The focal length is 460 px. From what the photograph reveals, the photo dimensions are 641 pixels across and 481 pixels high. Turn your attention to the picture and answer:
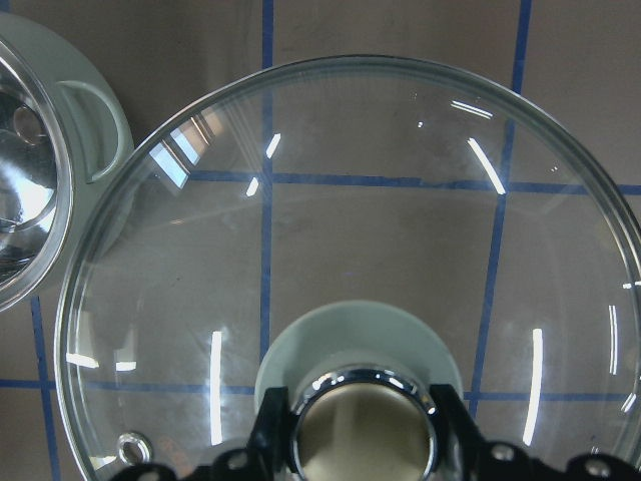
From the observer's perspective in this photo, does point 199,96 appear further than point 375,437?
Yes

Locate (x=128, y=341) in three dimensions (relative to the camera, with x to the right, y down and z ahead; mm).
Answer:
(-100, 53, 234)

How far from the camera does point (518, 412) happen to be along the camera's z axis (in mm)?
520

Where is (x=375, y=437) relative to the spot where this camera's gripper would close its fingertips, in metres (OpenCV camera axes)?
(0.003, -0.003, -0.027)

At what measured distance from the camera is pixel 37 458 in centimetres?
53.4

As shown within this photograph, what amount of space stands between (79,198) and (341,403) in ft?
0.933

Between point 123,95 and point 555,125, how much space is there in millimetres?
396

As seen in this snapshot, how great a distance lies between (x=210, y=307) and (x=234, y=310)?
33mm

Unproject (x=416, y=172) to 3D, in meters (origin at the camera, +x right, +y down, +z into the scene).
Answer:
(0.081, -0.059, 0.421)

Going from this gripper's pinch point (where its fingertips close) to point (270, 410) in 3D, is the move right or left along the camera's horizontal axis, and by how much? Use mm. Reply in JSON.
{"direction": "left", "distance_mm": 27}

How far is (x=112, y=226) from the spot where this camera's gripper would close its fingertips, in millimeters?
126

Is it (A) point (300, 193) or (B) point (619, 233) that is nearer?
(B) point (619, 233)

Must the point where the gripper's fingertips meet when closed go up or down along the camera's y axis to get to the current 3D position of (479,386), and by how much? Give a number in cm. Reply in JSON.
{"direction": "down", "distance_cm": 10.7}

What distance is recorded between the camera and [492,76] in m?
0.441

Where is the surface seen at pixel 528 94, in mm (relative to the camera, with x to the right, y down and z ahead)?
(194, -137, 445)

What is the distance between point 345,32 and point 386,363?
0.368 metres

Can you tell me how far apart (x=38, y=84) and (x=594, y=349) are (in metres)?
0.525

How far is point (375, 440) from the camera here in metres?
0.133

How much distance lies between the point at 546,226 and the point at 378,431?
36.3 cm

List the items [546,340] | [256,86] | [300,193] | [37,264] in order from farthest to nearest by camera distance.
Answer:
[546,340] > [300,193] > [37,264] > [256,86]

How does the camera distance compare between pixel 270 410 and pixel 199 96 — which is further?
pixel 199 96

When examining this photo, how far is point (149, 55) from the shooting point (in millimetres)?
432

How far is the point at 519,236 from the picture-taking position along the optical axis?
46.6 cm

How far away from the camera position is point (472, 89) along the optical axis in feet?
0.583

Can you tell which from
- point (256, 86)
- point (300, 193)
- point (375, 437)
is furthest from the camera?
point (300, 193)

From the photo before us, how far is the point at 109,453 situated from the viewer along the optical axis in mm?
201

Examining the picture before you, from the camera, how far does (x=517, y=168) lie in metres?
0.407
